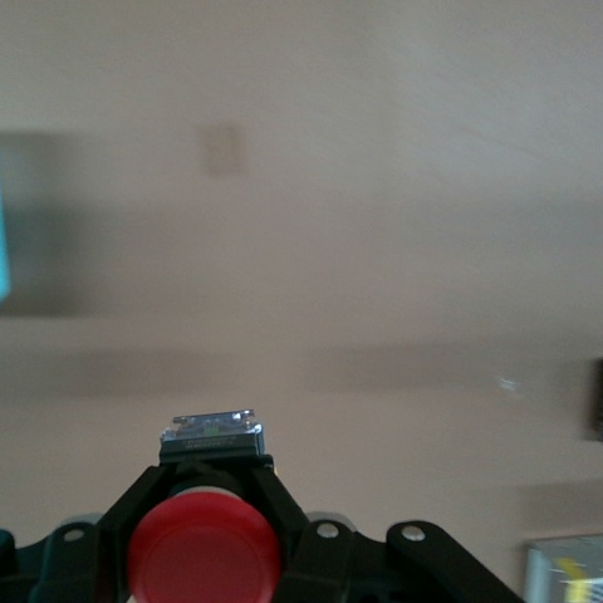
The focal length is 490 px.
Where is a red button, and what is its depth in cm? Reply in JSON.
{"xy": [202, 547], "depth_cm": 10.8}
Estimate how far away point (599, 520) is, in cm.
36.1
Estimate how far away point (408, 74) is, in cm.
27.5
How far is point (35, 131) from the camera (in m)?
0.28
